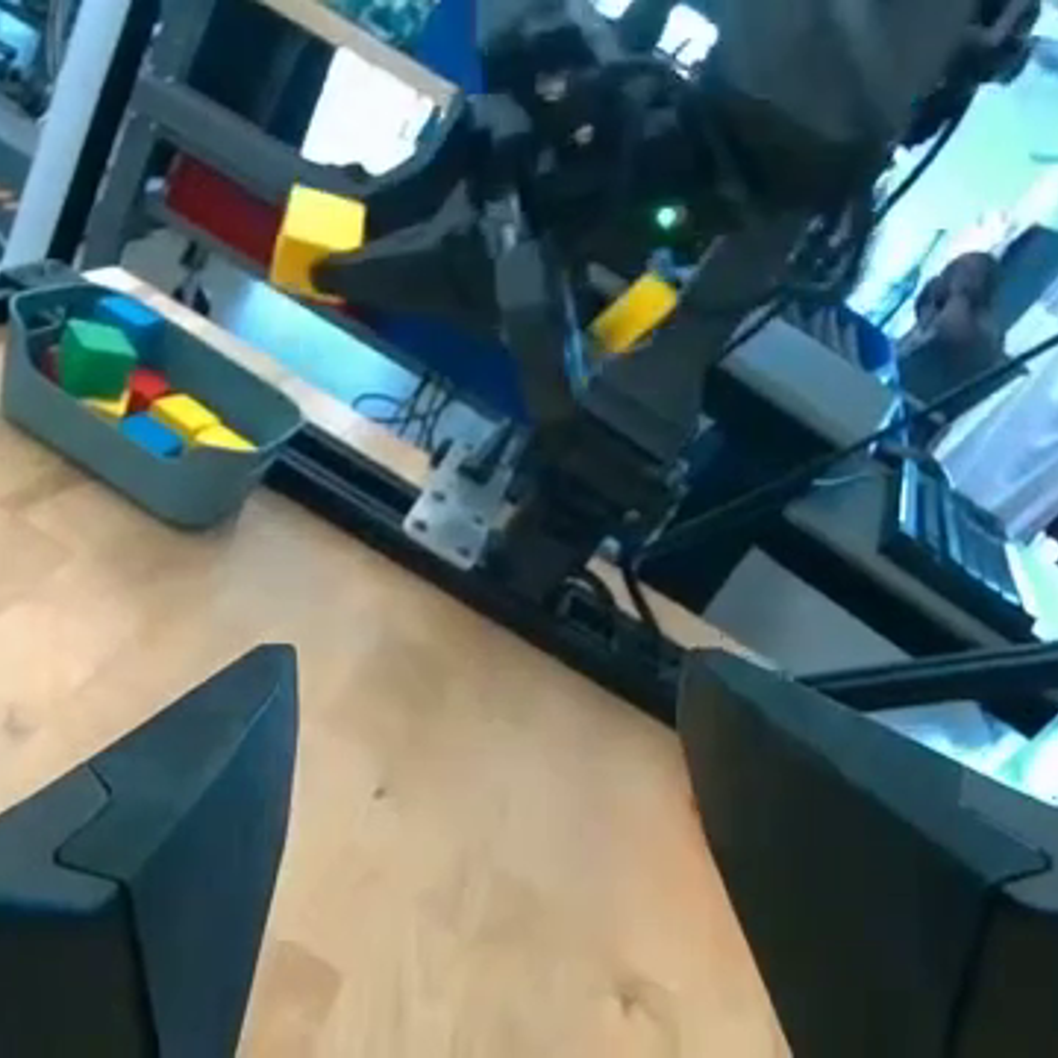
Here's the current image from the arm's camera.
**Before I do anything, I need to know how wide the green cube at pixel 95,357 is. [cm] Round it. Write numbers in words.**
four centimetres

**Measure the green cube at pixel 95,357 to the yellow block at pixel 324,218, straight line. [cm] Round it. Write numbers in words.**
seventeen centimetres

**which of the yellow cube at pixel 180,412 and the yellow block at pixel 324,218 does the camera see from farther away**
the yellow cube

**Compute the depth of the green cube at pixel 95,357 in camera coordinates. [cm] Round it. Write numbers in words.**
forty-nine centimetres

